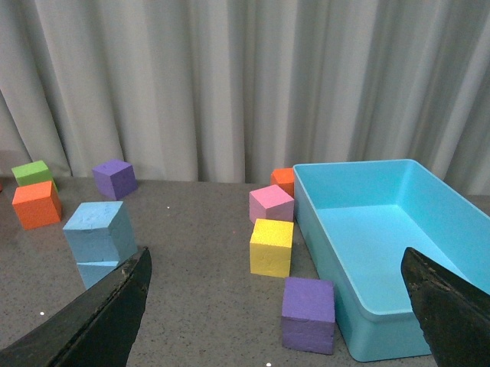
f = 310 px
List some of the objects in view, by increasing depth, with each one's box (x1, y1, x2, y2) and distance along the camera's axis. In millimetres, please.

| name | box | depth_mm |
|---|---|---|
| purple cube | [282, 277, 335, 355] | 332 |
| blue cube | [64, 201, 137, 264] | 373 |
| blue cube | [77, 261, 118, 289] | 406 |
| yellow cube | [250, 219, 293, 278] | 429 |
| pink cube | [249, 185, 294, 223] | 517 |
| orange cube | [12, 180, 61, 229] | 542 |
| light blue bin | [294, 160, 490, 362] | 571 |
| orange cube | [270, 167, 294, 198] | 597 |
| purple cube | [92, 159, 137, 200] | 622 |
| green cube | [11, 161, 57, 191] | 623 |

